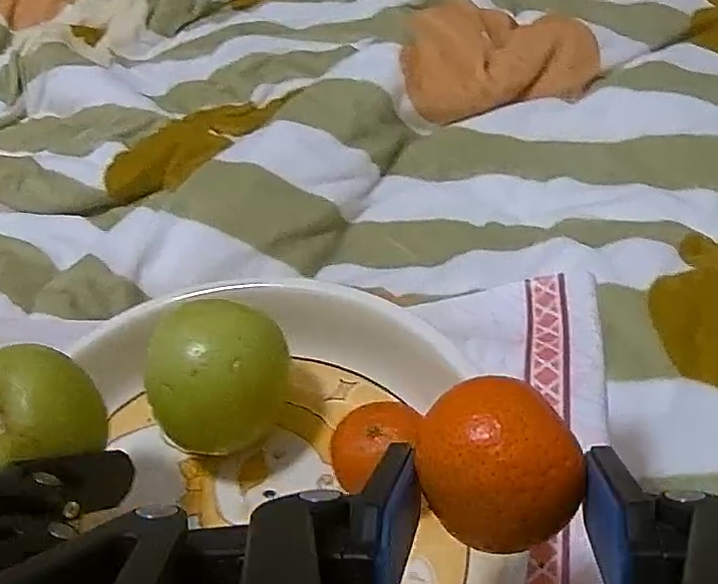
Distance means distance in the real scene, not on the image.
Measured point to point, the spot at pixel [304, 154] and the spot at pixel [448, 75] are 190 millimeters apart.
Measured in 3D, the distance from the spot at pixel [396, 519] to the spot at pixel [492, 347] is 205 millimeters.
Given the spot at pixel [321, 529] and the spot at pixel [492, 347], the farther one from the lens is the spot at pixel [492, 347].
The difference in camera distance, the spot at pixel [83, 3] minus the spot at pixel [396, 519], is 928 millimeters.
